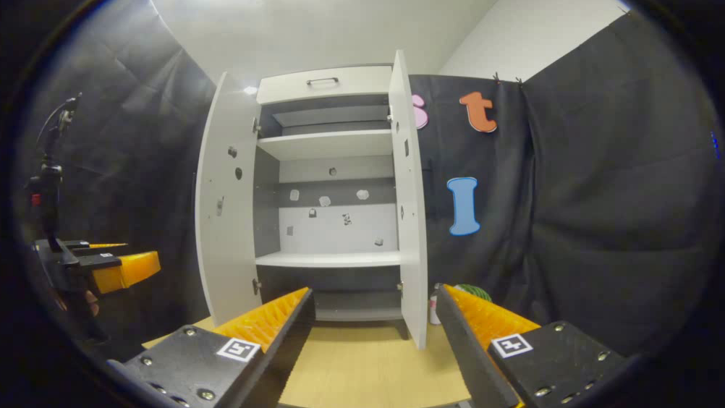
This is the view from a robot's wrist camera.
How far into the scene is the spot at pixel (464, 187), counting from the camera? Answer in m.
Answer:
1.002 metres
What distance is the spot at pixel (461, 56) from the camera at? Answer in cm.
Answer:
176.5 centimetres
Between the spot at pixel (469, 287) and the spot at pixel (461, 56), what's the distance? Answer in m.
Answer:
2.385 metres
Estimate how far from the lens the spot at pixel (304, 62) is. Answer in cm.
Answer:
197.7 centimetres
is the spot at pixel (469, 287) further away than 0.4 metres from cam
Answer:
yep
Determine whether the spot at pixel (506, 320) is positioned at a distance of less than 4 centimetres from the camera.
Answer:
nope
